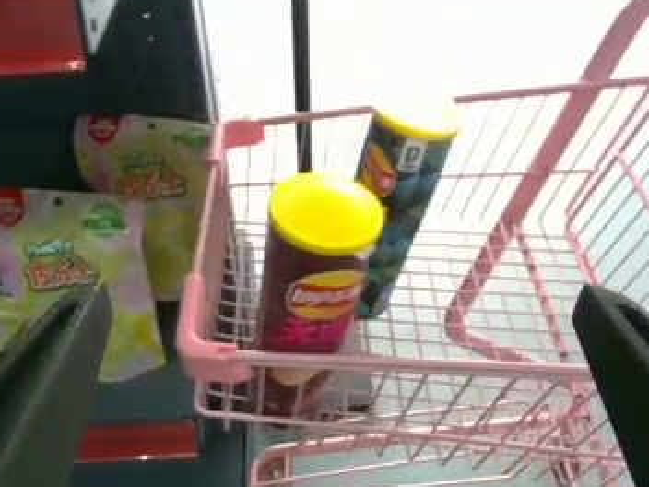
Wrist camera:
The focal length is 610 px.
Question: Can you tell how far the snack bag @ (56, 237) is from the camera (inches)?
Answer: around 22.3 in

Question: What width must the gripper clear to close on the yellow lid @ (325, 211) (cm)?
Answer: around 6.6 cm

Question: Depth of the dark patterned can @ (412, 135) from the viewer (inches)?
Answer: around 17.5 in

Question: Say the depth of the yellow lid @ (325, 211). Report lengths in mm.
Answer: around 355 mm

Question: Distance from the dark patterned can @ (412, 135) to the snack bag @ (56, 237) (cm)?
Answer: around 33.5 cm

